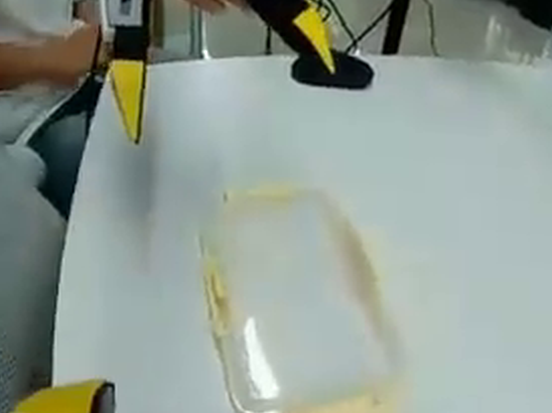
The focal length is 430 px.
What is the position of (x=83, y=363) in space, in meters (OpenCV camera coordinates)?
(-0.122, 0.097, 0.232)

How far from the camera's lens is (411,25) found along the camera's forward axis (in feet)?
9.624

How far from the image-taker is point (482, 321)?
265 millimetres

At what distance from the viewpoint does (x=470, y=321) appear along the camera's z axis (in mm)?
265

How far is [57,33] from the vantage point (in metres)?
0.651

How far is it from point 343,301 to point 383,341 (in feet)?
0.129

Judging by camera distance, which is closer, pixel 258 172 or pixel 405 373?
pixel 405 373

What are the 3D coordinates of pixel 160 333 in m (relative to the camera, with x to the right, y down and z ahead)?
(-0.074, 0.080, 0.253)

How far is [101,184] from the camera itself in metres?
0.351

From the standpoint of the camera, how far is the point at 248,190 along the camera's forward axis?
35.4 centimetres

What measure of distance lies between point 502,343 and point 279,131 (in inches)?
11.14

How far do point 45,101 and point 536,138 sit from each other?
2.393 ft

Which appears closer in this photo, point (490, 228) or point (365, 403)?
point (365, 403)

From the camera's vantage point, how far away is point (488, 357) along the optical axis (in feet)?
0.800

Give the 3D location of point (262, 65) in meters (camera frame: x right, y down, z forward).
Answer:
(-0.020, -0.182, 0.530)

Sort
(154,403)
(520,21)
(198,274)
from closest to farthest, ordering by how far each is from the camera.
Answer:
(154,403)
(198,274)
(520,21)

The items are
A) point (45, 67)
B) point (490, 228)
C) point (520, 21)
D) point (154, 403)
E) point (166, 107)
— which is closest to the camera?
point (154, 403)

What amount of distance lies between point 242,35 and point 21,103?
1999 millimetres

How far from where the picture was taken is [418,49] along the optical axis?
2551mm

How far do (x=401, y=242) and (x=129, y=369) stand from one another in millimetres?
217

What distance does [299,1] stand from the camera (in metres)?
0.249

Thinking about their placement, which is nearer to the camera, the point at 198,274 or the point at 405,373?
the point at 405,373

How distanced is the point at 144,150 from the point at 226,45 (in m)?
2.067
